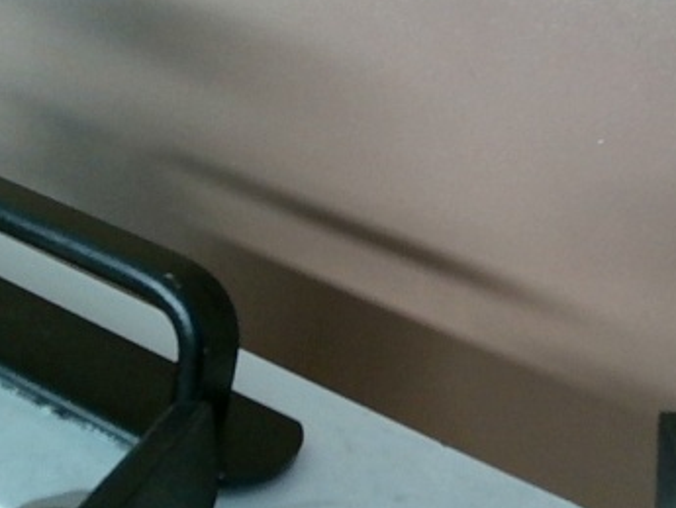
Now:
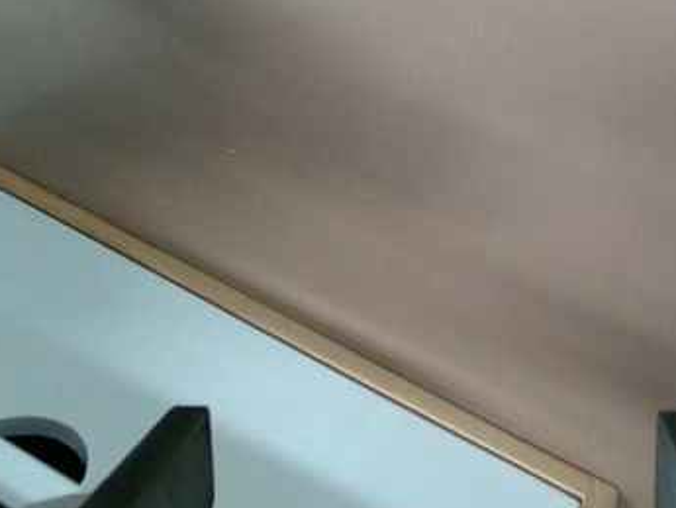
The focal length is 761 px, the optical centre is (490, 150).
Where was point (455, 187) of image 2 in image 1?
[417, 403]
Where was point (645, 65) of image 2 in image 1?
[569, 301]
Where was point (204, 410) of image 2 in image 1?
on the gripper
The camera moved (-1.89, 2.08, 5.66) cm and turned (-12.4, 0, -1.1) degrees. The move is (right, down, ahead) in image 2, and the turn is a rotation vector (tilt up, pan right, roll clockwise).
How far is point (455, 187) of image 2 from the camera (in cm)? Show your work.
Same point in image 1: (417, 403)
Lens distortion: small
Corrected for the turn = (417, 403) rotated by (12.4, 0, 1.1) degrees = (417, 229)
Shift in y = 229 − 187 = 42 px
Pixels from centre = 229 − 150 = 79 px
Depth = (focal length × move down − pixels from centre × move ahead) ÷ shift = (761 × 2.08 − 79 × 5.66) ÷ 42 = (1582.88 − 447.14) ÷ 42 = 1135.74 ÷ 42 = 27.0 cm
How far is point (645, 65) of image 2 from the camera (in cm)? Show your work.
Same point in image 1: (569, 301)
Lens distortion: small
Corrected for the turn = (569, 301) rotated by (12.4, 0, 1.1) degrees = (566, 136)
Shift in x = 566 − 645 = -79 px
Pixels from centre = 566 − 490 = 76 px
Depth = (focal length × move right − pixels from centre × move ahead) ÷ shift = (761 × (-1.89) − 76 × 5.66) ÷ (-79) = (-1438.29 − 430.16) ÷ (-79) = -1868.45 ÷ (-79) = 23.7 cm
